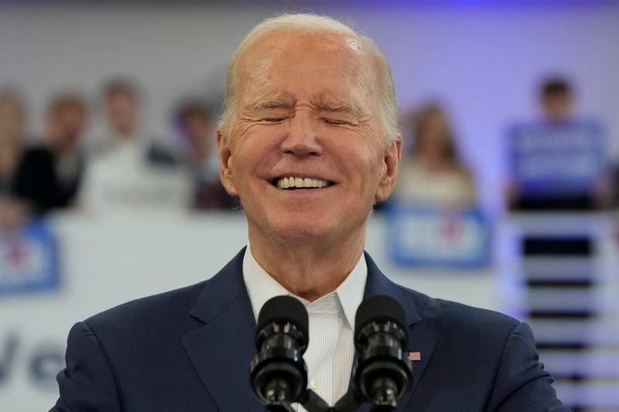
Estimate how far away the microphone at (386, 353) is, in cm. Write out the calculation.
Opposite edges: (383, 295), (382, 411)
Physical size parallel to the image plane ≈ 15.5 cm
Apparent size = √((383 − 382)² + (411 − 295)²) = 116 px
Focal length ≈ 2230 px
Distance = focal length × physical size / apparent size = 2230 × 15.5 / 116 = 298.0 cm
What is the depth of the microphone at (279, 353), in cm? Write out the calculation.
Opposite edges: (280, 295), (278, 411)
Physical size parallel to the image plane ≈ 15.3 cm
Apparent size = √((280 − 278)² + (411 − 295)²) = 116 px
Distance = focal length × physical size / apparent size = 2230 × 15.3 / 116 = 294.1 cm
